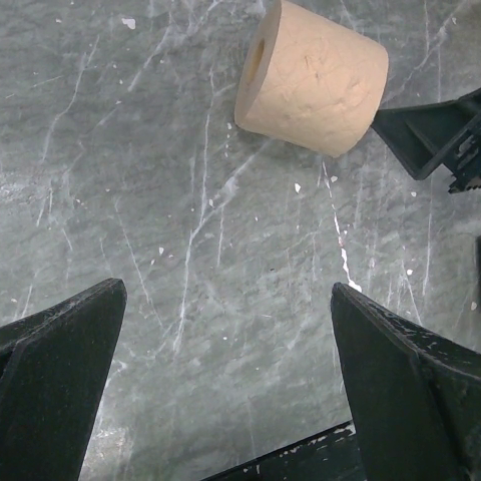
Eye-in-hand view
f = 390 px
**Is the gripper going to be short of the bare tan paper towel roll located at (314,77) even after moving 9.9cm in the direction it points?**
Yes

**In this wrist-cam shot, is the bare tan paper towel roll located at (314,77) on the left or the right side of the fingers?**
From what I can see, right.

